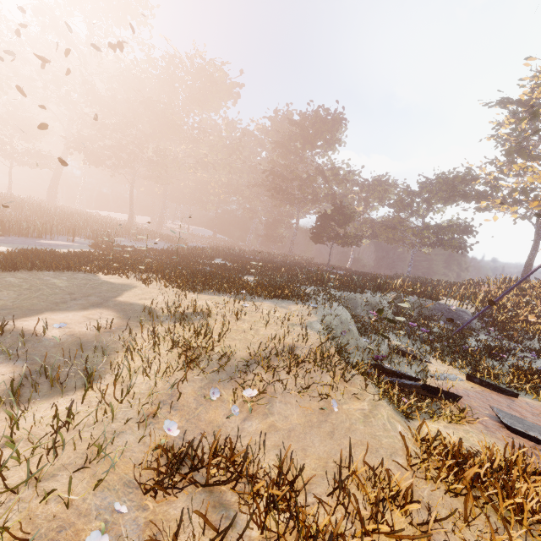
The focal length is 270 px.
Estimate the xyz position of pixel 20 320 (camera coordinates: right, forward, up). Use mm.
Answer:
(-5786, 6266, -1165)

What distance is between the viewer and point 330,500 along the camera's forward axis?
10.7ft

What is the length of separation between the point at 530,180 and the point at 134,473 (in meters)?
50.2

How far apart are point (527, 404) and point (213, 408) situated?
834cm

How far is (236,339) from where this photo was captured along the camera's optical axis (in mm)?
6594

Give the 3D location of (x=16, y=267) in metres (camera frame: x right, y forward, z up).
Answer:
(-8.49, 9.04, 0.10)

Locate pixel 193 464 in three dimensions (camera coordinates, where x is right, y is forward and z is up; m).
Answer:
(-0.97, 3.38, -2.43)

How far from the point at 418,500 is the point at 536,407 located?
668 cm

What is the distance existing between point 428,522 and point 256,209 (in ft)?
228

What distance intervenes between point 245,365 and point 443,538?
3.66 m

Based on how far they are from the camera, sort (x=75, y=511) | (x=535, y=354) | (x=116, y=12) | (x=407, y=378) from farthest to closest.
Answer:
(x=116, y=12), (x=535, y=354), (x=407, y=378), (x=75, y=511)

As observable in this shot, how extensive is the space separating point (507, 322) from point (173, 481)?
21.3 m

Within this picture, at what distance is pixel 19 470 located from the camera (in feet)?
9.20

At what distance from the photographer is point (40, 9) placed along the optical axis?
32594 millimetres

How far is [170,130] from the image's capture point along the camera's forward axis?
44.0 meters

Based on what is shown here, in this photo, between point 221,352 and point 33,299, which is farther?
point 33,299

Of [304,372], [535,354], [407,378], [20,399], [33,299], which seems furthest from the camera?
[535,354]

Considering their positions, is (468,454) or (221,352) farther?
(221,352)

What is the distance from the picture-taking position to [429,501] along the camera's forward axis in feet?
10.6

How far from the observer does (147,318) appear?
24.8ft

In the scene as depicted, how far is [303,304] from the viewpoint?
419 inches

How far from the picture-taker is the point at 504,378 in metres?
8.91
